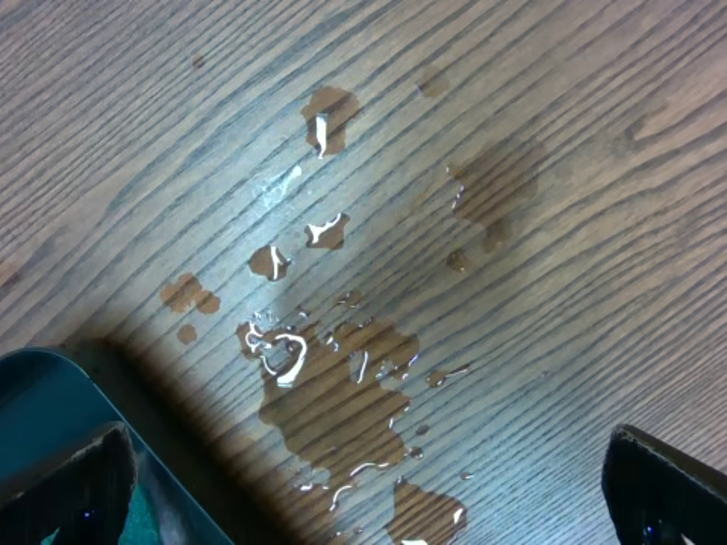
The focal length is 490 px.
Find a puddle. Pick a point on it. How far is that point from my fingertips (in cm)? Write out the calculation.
Where the fingertips would meet: pixel (365, 451), depth ≈ 9.5 cm
Puddle: pixel (180, 294), depth ≈ 22.8 cm
Ahead = object depth − fingertip depth = 22.8 − 9.5 = 13.3 cm
Right of the fingertips ≈ -8.6 cm
Down from the fingertips ≈ -2.4 cm
Total distance = √(ahead² + right² + down²) = √(13.3² + (-8.6)² + (-2.4)²) = 16.0 cm
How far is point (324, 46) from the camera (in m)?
0.216
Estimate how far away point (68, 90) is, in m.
0.217
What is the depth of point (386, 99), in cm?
21.9
